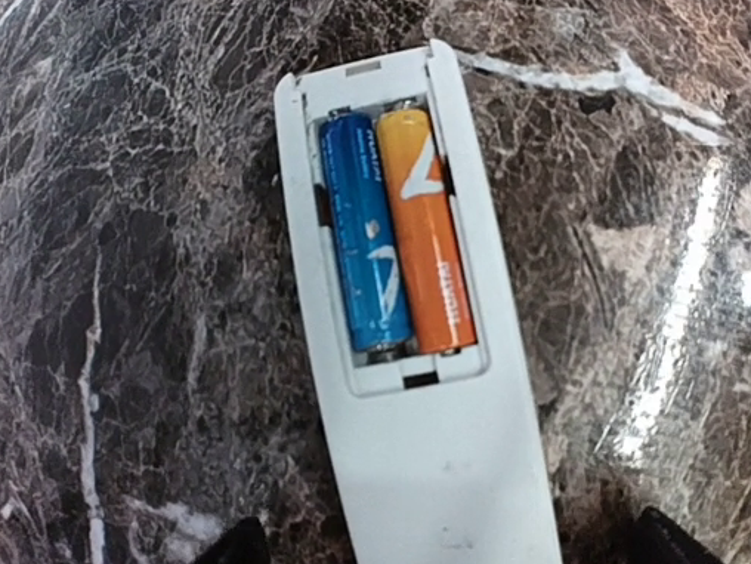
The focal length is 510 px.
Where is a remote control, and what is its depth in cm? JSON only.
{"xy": [441, 504], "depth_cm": 7.8}
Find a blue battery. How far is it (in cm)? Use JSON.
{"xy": [361, 237], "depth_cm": 8.5}
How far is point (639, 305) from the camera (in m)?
0.100
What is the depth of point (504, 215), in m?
0.104
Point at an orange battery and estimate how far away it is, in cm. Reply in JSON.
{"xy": [426, 237], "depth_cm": 8.4}
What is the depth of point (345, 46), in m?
0.110
